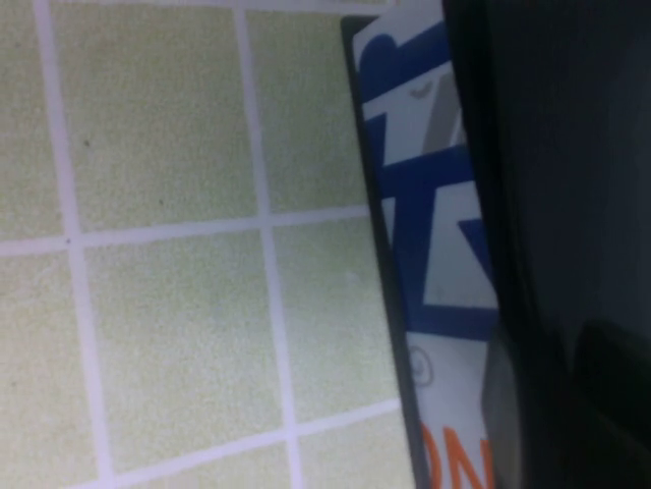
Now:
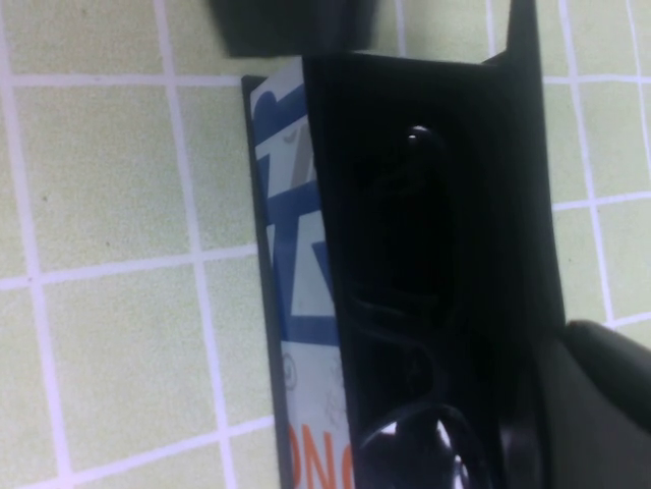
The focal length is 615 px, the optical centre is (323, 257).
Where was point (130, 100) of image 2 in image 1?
[190, 25]
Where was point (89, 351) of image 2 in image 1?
[136, 330]
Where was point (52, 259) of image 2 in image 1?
[94, 217]
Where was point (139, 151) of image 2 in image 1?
[200, 89]
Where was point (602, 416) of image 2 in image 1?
on the gripper
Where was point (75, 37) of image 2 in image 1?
out of view
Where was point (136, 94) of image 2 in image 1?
[198, 17]
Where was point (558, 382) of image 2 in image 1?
on the gripper
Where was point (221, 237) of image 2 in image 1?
[293, 198]
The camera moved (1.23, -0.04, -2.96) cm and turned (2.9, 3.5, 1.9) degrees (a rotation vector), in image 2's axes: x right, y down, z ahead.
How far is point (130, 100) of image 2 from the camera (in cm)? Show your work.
In image 1: (190, 25)
Lens distortion: small
Without the rotation = (190, 25) rotated by (-2.9, -3.5, -1.9) degrees = (146, 62)
Shift in y = 62 − 100 = -38 px
Pixels from centre = 62 − 257 = -195 px
Depth = (focal length × move down − pixels from centre × move ahead) ÷ shift = (615 × (-0.04) − (-195) × (-2.96)) ÷ (-38) = (-24.6 − 577.2) ÷ (-38) = -601.8 ÷ (-38) = 15.8 cm
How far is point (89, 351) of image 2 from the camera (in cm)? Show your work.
In image 1: (136, 330)
Lens distortion: small
Without the rotation = (136, 330) rotated by (-2.9, -3.5, -1.9) degrees = (96, 371)
Shift in y = 371 − 351 = 20 px
Pixels from centre = 371 − 257 = 114 px
Depth = (focal length × move down − pixels from centre × move ahead) ÷ shift = (615 × (-0.04) − 114 × (-2.96)) ÷ 20 = (-24.6 − (-337.44)) ÷ 20 = 312.84 ÷ 20 = 15.6 cm
